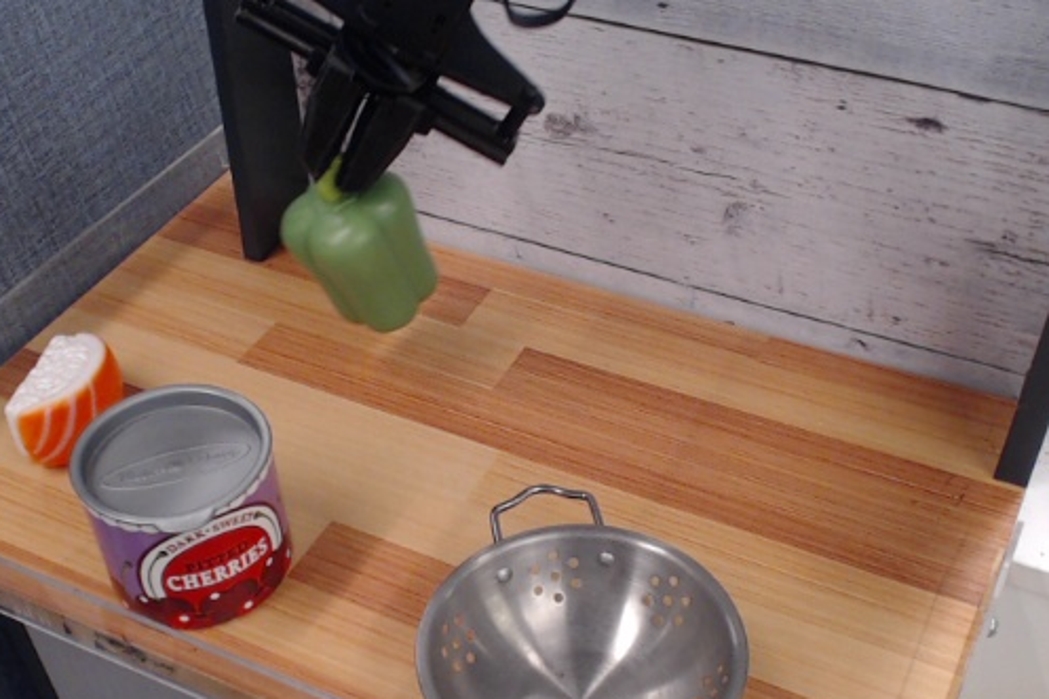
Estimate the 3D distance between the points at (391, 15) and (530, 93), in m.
0.054
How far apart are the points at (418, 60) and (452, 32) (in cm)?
1.5
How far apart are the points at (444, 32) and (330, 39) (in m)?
0.045
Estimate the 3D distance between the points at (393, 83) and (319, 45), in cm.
2.7
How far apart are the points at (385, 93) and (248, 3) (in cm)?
5.2
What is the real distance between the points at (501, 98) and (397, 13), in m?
0.044
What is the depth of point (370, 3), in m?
0.400
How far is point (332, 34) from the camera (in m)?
0.425
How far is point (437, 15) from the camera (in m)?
0.397
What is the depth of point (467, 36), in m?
0.428
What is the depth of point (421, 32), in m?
0.403
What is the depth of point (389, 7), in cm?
39.8
